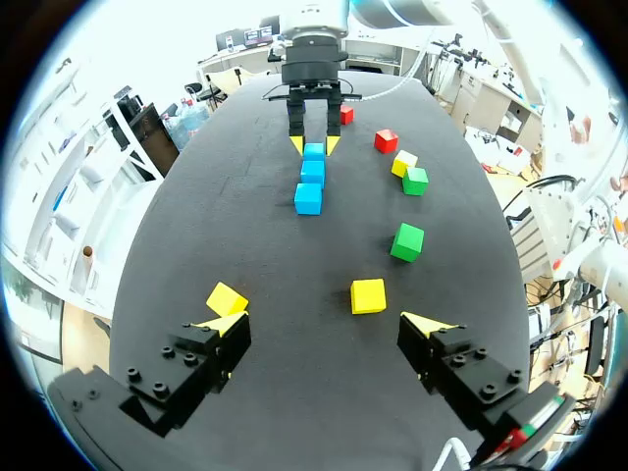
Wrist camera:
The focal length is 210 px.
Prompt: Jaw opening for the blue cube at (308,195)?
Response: Something like 33 mm.

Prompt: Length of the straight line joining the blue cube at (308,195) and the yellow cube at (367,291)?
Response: That's roughly 135 mm.

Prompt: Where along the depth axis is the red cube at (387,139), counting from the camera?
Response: 306 mm or so.

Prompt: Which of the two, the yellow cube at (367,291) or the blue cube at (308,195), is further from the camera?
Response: That's the blue cube.

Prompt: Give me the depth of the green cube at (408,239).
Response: Estimated at 219 mm.

